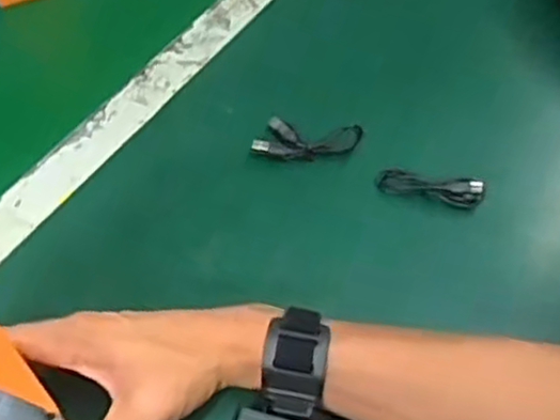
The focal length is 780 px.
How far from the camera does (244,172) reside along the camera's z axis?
56.7cm

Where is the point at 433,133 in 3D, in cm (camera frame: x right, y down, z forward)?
(11.9, -6.0, 59.5)

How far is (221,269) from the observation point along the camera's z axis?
21.27 inches

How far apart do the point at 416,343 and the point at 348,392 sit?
0.047 m

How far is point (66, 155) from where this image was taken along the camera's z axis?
0.587m

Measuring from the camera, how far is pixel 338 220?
22.06 inches

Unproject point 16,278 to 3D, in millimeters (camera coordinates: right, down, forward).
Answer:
(-168, 43, 506)

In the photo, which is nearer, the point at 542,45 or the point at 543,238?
the point at 543,238

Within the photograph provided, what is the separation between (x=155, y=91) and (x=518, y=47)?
30.2cm

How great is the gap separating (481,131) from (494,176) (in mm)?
42

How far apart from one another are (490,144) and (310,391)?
257 mm

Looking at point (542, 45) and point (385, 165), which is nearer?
point (385, 165)

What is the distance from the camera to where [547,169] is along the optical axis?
582mm

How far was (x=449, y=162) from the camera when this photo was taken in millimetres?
575

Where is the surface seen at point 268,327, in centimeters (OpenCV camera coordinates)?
(-0.6, 6.6, 44.9)

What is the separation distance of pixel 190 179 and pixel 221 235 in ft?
0.153

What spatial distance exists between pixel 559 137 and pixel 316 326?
0.275 metres

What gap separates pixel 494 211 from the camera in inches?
22.23

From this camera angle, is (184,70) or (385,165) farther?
(184,70)

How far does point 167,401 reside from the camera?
0.421m

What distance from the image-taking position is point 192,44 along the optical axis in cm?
64.3
